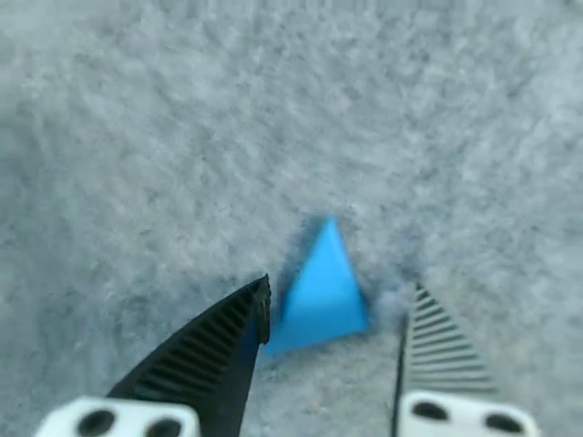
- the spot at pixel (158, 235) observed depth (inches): 4.3
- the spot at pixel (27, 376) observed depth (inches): 5.4
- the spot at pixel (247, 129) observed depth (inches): 3.8
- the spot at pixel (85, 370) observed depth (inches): 5.2
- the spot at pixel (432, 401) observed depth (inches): 2.9
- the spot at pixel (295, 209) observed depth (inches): 4.0
